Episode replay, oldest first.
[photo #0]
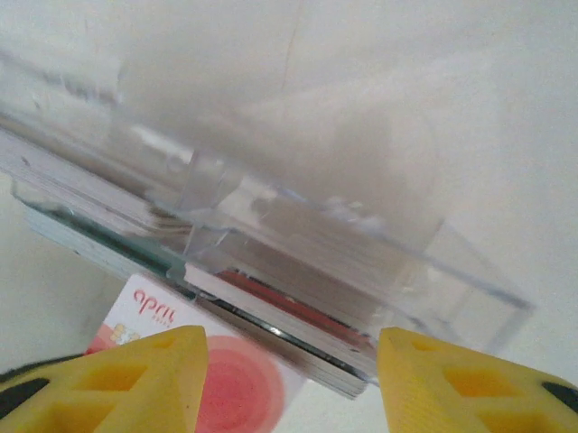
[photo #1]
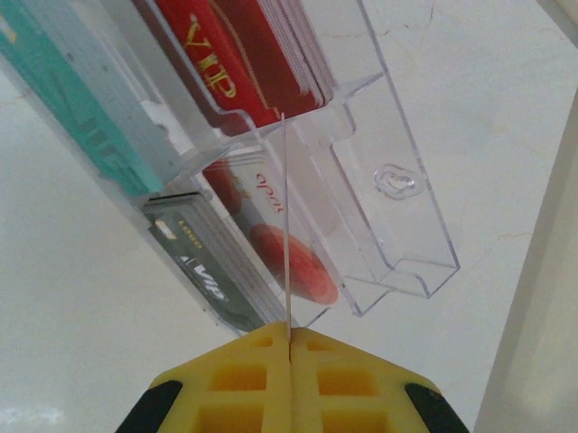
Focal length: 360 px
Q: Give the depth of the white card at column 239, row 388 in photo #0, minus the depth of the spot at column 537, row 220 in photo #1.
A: -0.256 m.
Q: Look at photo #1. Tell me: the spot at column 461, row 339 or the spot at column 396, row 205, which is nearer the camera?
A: The spot at column 396, row 205.
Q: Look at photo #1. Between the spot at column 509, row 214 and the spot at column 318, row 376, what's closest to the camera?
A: The spot at column 318, row 376.
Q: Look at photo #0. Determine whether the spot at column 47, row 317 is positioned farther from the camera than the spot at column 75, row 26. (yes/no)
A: Yes.
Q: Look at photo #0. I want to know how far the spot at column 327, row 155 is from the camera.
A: Approx. 0.190 m.
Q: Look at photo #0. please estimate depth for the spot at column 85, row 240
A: Approx. 0.161 m.
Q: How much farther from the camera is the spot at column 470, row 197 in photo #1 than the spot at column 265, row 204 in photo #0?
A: 0.122 m.
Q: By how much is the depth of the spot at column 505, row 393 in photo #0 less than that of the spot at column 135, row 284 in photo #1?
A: 0.125 m.
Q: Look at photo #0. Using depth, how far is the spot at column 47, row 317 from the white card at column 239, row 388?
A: Approx. 0.191 m.
